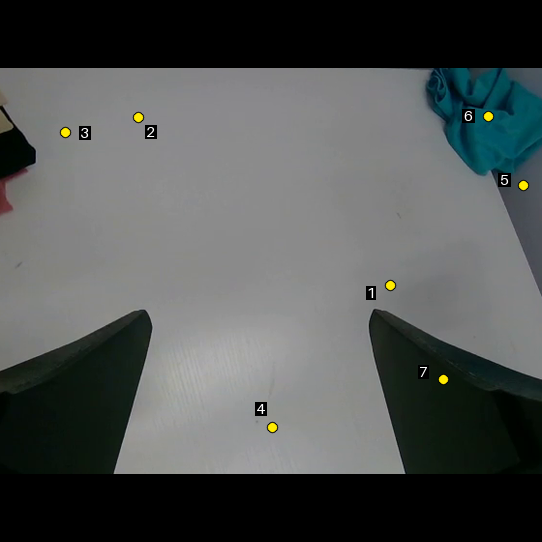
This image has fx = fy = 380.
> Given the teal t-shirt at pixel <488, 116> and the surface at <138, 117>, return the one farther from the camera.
the teal t-shirt at pixel <488, 116>
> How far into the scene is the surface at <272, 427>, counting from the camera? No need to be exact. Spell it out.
four hundred sixty millimetres
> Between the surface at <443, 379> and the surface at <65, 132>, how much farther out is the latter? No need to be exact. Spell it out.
three hundred fifty-one millimetres
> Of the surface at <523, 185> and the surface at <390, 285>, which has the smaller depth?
the surface at <390, 285>
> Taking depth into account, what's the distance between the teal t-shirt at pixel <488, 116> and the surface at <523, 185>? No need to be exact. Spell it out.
one hundred seventy-three millimetres
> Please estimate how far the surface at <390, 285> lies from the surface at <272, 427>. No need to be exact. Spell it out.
two hundred eighty-one millimetres
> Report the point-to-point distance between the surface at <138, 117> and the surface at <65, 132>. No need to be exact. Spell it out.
ninety-one millimetres
